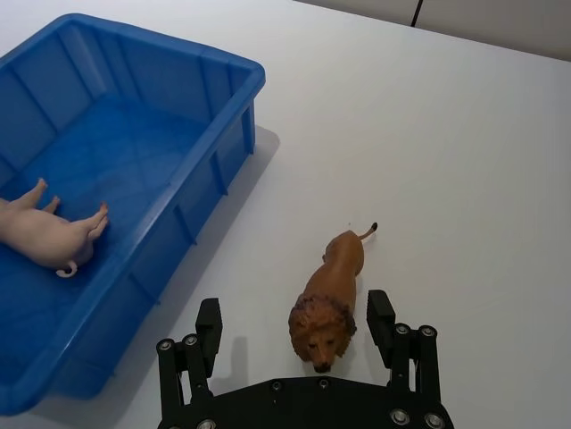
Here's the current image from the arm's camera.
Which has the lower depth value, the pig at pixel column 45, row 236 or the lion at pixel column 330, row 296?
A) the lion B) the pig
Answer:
A) the lion
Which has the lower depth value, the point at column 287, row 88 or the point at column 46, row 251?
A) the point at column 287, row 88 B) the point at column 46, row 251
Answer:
B) the point at column 46, row 251
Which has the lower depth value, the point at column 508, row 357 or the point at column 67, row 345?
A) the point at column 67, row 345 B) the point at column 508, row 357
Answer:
A) the point at column 67, row 345
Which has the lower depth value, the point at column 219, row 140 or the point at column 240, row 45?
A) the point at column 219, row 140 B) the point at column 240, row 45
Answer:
A) the point at column 219, row 140
